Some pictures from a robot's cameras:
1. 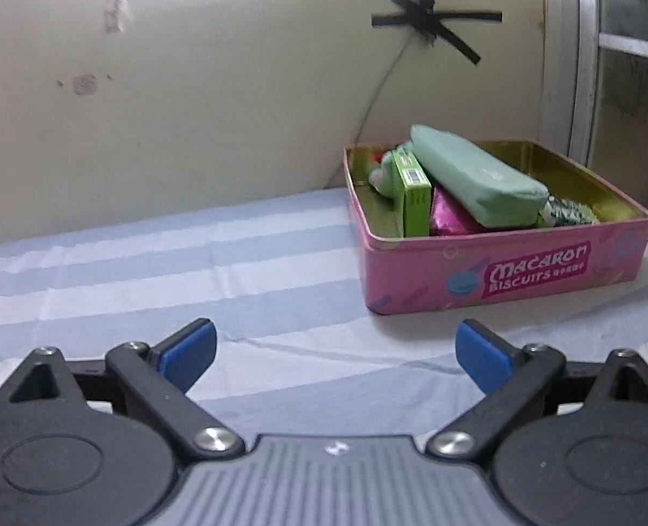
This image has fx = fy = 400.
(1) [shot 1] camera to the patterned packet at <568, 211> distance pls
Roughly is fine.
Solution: Approximately 37 centimeters.
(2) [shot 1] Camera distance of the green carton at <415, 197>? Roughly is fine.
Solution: Approximately 35 centimeters.
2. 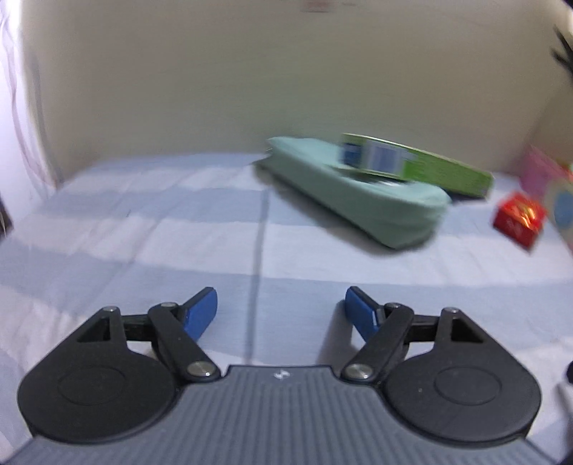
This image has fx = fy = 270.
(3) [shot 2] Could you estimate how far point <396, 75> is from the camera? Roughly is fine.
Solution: Approximately 26 centimeters.
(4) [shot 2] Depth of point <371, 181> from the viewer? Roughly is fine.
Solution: Approximately 19 centimeters.
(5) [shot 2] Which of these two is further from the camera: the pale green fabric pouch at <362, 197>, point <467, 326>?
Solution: The pale green fabric pouch at <362, 197>.
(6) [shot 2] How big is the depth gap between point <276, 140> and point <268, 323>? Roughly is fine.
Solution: Approximately 12 centimeters.
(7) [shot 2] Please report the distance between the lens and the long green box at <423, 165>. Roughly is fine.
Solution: Approximately 20 centimeters.
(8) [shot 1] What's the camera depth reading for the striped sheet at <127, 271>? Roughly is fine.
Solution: Approximately 41 centimeters.
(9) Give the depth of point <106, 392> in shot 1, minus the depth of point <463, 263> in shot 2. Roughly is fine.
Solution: -8 centimeters.
